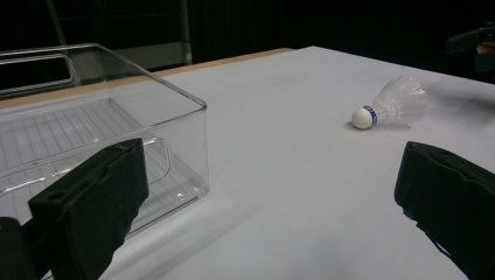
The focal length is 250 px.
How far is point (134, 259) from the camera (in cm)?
15.8
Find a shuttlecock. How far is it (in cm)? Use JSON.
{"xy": [395, 105], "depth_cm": 30.0}
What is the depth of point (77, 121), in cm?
30.3
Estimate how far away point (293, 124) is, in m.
0.323
